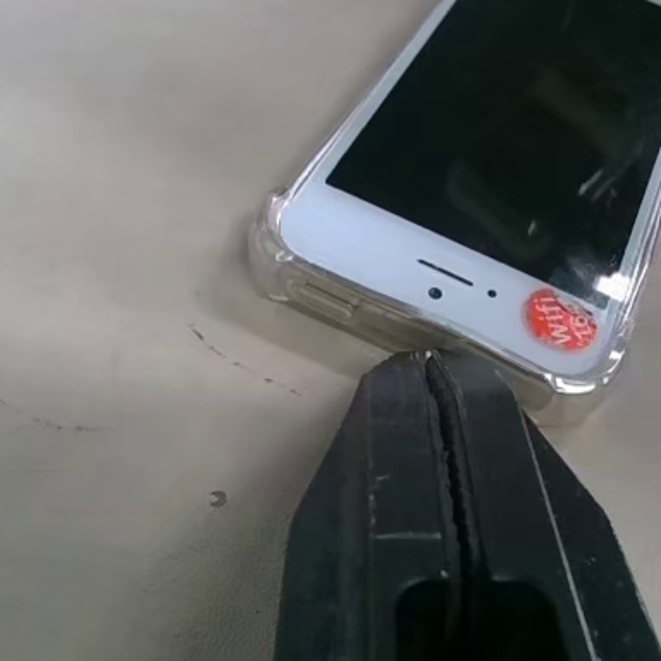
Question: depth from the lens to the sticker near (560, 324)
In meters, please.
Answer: 0.106 meters from the camera.

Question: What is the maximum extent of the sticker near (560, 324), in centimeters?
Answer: Around 1.2 centimeters long.

